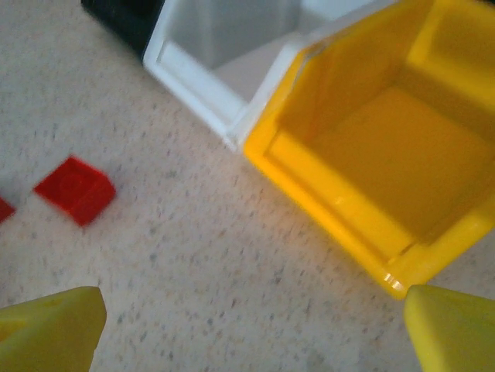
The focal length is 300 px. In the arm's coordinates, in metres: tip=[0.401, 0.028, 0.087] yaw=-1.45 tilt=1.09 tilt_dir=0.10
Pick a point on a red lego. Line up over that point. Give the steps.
Red lego: pixel (81, 190)
Spot straight below the gripper: (247, 345)
Gap right in the image ≈ -0.099 m
Gap up in the image ≈ 0.080 m
Image right, in the arm's axes = (cos(yaw), sin(yaw)) = (cos(-1.45), sin(-1.45)) = (0.121, -0.993)
Image up, in the arm's axes = (-sin(yaw), cos(yaw)) = (0.993, 0.121)
Move = gap right · image right + gap up · image up = -0.099 · (0.121, -0.993) + 0.080 · (0.993, 0.121) = (0.067, 0.108) m
Goal = tip + move = (0.401, 0.028) + (0.067, 0.108) = (0.468, 0.136) m
Length of the move = √(0.067² + 0.108²) = 0.127 m
Lined up to begin with (within 0.02 m)? 0.127 ≥ 0.02, so no
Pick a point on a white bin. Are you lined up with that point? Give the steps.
White bin: pixel (222, 54)
Spot straight below the gripper: (247, 345)
Gap right in the image ≈ -0.022 m
Gap up in the image ≈ 0.232 m
Image right, in the arm's axes = (cos(yaw), sin(yaw)) = (cos(-1.45), sin(-1.45)) = (0.121, -0.993)
Image up, in the arm's axes = (-sin(yaw), cos(yaw)) = (0.993, 0.121)
Move = gap right · image right + gap up · image up = -0.022 · (0.121, -0.993) + 0.232 · (0.993, 0.121) = (0.228, 0.050) m
Goal = tip + move = (0.401, 0.028) + (0.228, 0.050) = (0.629, 0.078) m
Length of the move = √(0.228² + 0.050²) = 0.233 m
Lined up (within 0.02 m)? 0.233 ≥ 0.02, so no
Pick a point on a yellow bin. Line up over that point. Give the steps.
Yellow bin: pixel (373, 132)
Spot straight below the gripper: (247, 345)
Gap right in the image ≈ 0.101 m
Gap up in the image ≈ 0.149 m
Image right, in the arm's axes = (cos(yaw), sin(yaw)) = (cos(-1.45), sin(-1.45)) = (0.121, -0.993)
Image up, in the arm's axes = (-sin(yaw), cos(yaw)) = (0.993, 0.121)
Move = gap right · image right + gap up · image up = 0.101 · (0.121, -0.993) + 0.149 · (0.993, 0.121) = (0.160, -0.082) m
Goal = tip + move = (0.401, 0.028) + (0.160, -0.082) = (0.561, -0.054) m
Length of the move = √(0.160² + (-0.082)²) = 0.180 m
Lined up to begin with (within 0.02 m)? 0.180 ≥ 0.02, so no
